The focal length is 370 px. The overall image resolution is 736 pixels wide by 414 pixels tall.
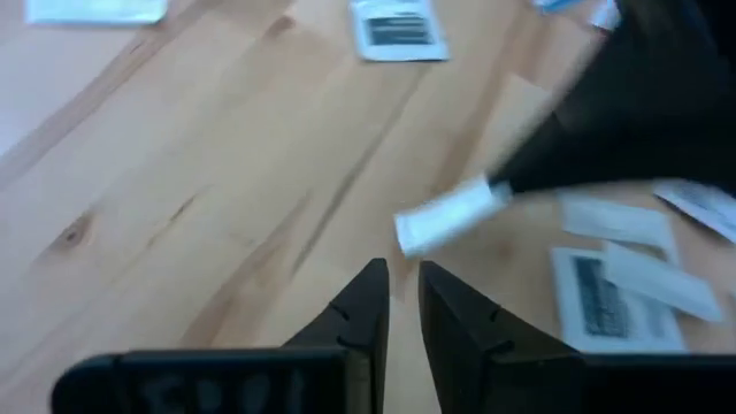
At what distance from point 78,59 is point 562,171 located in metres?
0.232

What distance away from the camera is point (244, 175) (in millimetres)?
176

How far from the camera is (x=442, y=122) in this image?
20.9cm

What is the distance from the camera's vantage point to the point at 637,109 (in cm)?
10.6

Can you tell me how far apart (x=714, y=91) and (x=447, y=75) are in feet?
0.475

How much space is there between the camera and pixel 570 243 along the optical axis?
7.48 inches

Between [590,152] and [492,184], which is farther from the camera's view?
[492,184]

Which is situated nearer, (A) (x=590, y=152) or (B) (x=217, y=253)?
(A) (x=590, y=152)

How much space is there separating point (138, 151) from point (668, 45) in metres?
0.202

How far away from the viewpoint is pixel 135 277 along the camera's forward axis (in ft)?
0.489

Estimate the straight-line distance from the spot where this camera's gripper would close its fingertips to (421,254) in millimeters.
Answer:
66

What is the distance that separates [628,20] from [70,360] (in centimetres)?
21.4

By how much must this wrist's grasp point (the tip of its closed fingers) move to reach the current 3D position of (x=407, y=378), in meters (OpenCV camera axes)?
(0.005, 0.050, 0.041)

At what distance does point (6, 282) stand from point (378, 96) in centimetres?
18.3

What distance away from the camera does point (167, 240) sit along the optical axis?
6.19 inches

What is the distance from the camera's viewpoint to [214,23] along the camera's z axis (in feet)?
0.693

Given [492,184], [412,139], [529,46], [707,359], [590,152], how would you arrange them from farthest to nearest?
[529,46], [412,139], [492,184], [590,152], [707,359]

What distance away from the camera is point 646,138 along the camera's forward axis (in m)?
0.115

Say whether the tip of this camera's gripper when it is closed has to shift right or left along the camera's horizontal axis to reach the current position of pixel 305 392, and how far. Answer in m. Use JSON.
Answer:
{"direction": "left", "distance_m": 0.017}

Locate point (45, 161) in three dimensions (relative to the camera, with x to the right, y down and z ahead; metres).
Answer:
(-0.144, -0.021, 0.162)

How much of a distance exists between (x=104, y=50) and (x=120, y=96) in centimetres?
3.2

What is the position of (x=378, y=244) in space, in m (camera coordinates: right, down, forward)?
(0.003, 0.016, 0.173)

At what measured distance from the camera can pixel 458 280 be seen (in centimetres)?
9.1

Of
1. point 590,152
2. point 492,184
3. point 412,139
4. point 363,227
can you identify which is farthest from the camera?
point 412,139

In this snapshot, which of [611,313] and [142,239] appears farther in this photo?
[611,313]

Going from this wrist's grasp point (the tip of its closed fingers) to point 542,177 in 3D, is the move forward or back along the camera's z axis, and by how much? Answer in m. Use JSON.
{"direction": "forward", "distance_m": 0.025}

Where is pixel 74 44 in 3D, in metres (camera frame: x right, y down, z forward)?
(-0.153, -0.085, 0.190)
